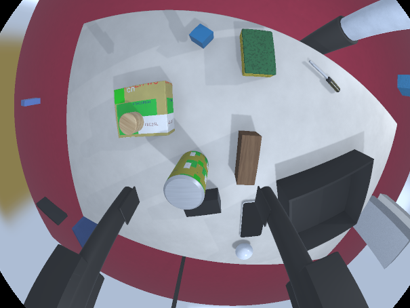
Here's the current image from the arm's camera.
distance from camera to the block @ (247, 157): 10.8 inches
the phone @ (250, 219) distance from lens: 14.7 inches
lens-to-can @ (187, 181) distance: 8.4 inches
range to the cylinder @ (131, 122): 9.4 inches
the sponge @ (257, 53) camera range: 8.6 inches
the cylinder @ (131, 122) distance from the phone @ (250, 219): 14.6 inches
